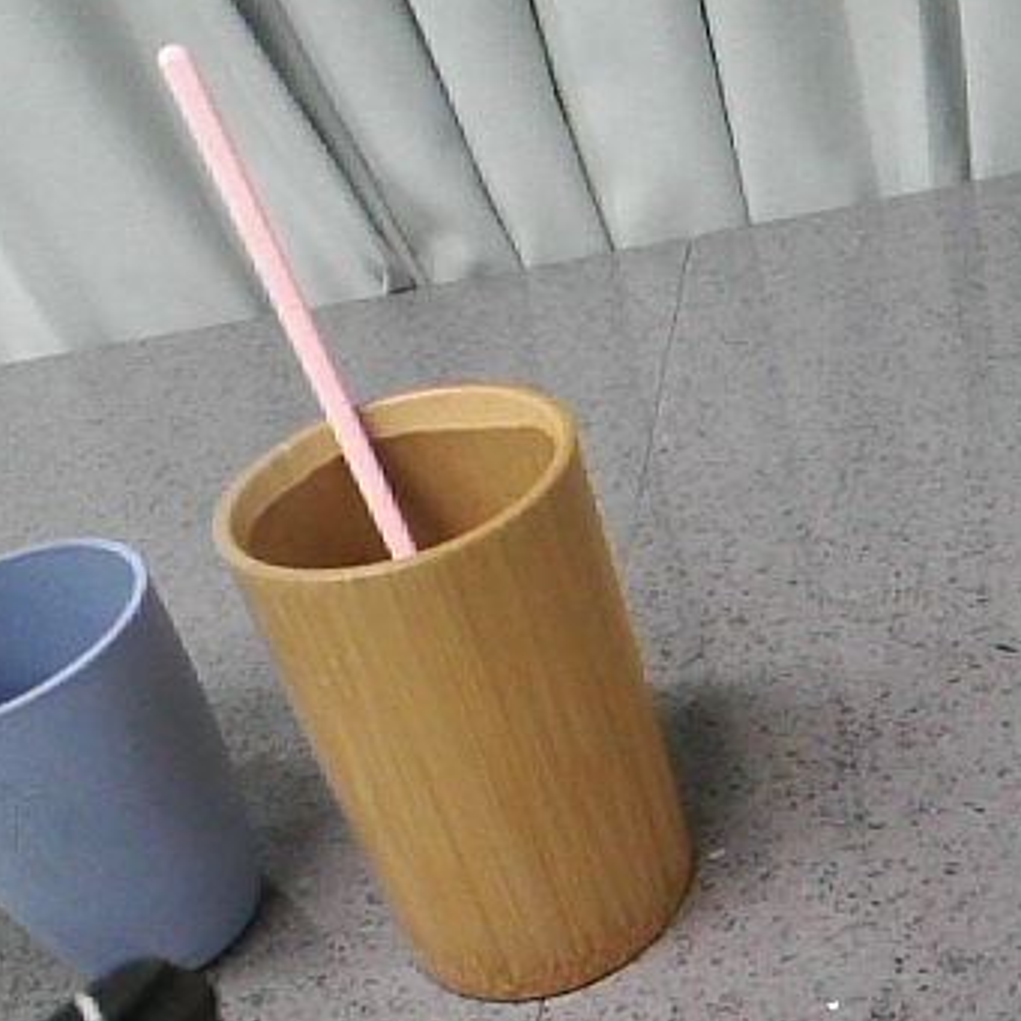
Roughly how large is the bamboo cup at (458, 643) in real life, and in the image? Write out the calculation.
Actual size ≈ 14.9 cm
Edge pixels: (364, 407), (592, 977)
Apparent size = sqrt((592 - 364)^2 + (977 - 407)^2) = 614 px
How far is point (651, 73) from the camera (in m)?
0.694
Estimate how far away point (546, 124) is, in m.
0.713
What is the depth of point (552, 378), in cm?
64.9
